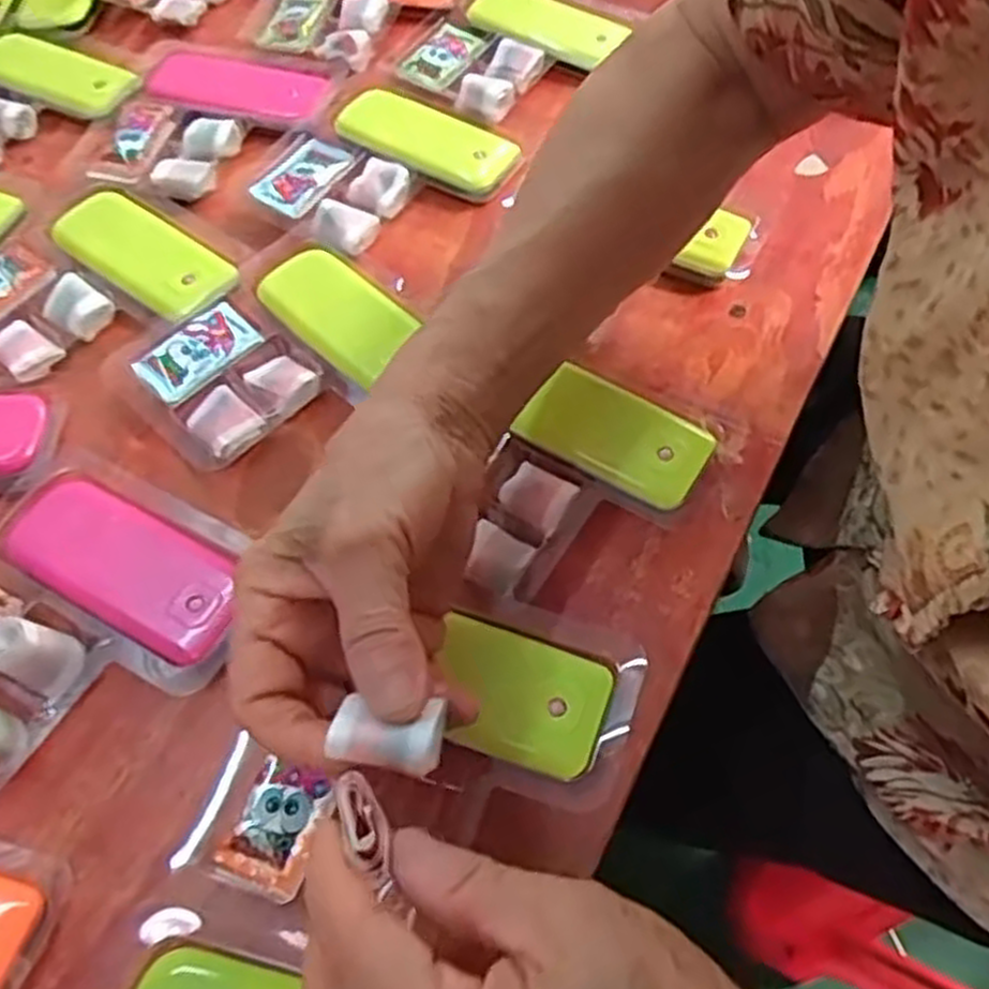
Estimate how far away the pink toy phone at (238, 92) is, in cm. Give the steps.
Edge pixels: (147, 73), (325, 108)
Real size parallel to the image plane ≈ 10.6 cm
Apparent size = √((325 − 147)² + (108 − 73)²) = 181 px
Focal length ≈ 860 px
Depth = focal length × real size / apparent size = 860 × 10.6 / 181 = 50.4 cm
